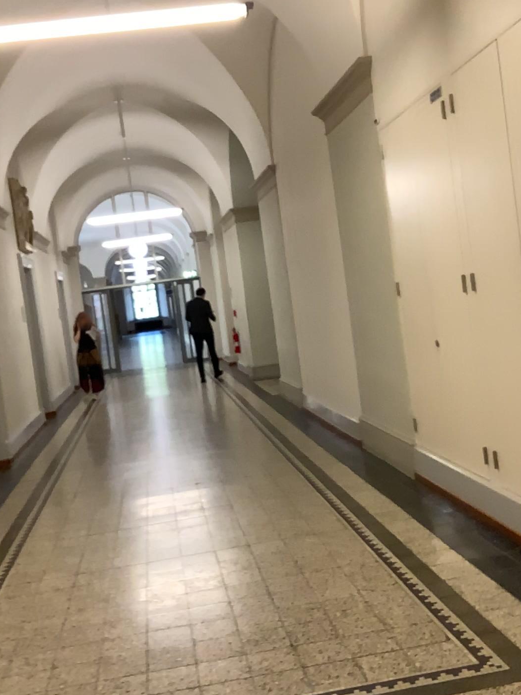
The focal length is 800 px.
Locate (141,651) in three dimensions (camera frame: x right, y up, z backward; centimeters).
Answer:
(-51, -129, -345)

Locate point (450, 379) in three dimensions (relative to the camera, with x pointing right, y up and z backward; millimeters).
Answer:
(1157, -195, -4937)

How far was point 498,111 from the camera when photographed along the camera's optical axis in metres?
3.79

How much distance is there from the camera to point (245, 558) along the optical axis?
14.7ft

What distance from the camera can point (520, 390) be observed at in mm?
3965

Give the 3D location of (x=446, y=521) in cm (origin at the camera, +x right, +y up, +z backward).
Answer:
(107, -100, -468)

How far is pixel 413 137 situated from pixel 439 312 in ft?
3.61

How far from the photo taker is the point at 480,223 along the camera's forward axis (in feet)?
13.8

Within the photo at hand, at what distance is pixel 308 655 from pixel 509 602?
3.01ft

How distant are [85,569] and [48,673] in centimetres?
128

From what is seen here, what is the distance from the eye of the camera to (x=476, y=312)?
174 inches

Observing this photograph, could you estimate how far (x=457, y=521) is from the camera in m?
4.66

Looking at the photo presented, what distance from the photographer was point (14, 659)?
139 inches

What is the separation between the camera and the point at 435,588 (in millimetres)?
3745

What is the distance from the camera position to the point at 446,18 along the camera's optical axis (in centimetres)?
424
